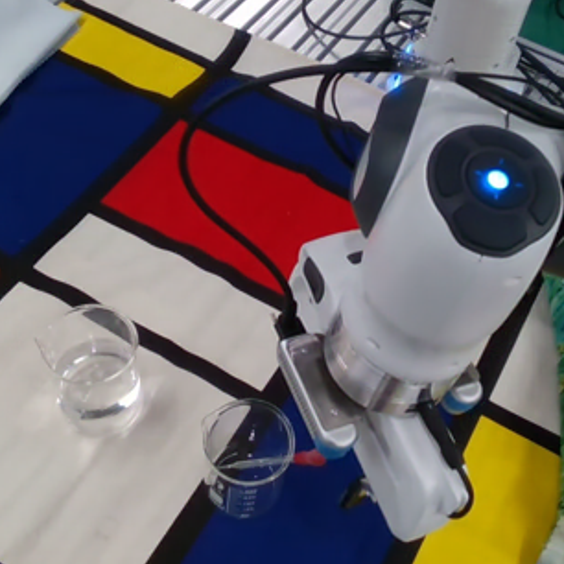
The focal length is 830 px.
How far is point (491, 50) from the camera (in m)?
1.013
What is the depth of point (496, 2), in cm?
95.6
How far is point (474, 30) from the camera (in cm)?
98.9
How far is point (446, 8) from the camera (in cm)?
99.3
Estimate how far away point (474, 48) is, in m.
1.009
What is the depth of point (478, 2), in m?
0.960
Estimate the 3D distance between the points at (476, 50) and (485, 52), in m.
0.012
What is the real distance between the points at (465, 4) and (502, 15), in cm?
4.5
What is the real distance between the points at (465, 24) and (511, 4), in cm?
5.7
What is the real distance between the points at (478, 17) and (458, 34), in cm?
3.6
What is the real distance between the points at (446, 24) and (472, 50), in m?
0.044
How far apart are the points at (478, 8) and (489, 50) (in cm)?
6.4
